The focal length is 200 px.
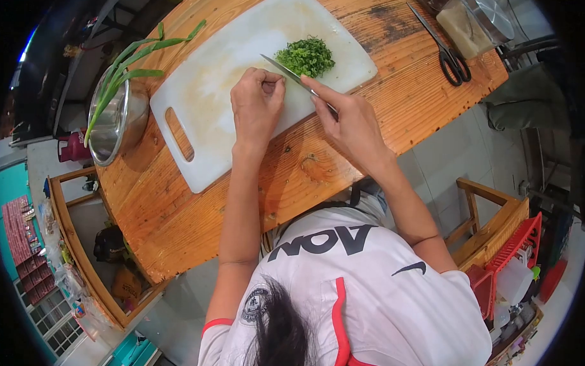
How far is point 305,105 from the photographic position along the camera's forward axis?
11.52 inches

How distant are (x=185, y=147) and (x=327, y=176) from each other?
274 mm

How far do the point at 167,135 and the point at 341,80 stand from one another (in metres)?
0.337

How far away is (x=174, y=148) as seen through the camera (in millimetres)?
330

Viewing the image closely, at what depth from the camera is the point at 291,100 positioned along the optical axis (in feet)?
0.954

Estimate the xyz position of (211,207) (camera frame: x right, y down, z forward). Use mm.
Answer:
(-156, 46, 355)

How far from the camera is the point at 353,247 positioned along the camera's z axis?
0.220 metres

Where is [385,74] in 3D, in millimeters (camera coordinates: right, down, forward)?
(154, -179, 261)

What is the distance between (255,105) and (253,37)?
0.545 ft

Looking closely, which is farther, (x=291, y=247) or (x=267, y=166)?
(x=267, y=166)

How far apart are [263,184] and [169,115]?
24.8 cm

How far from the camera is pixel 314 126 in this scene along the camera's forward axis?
0.988ft

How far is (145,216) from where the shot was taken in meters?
0.388

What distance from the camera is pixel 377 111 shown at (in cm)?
27.8

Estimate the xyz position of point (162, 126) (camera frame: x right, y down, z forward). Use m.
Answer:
(-0.265, -0.115, 0.325)

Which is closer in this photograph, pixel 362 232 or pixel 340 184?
pixel 362 232

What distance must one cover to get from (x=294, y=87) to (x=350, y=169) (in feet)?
0.516

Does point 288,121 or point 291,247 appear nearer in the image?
point 291,247

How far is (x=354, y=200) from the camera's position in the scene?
0.385 meters

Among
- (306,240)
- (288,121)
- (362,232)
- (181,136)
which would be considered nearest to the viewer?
(362,232)

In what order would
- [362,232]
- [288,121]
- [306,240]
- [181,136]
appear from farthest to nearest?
1. [181,136]
2. [288,121]
3. [306,240]
4. [362,232]

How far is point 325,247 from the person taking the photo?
0.774 feet

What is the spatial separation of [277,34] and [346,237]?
0.336 m
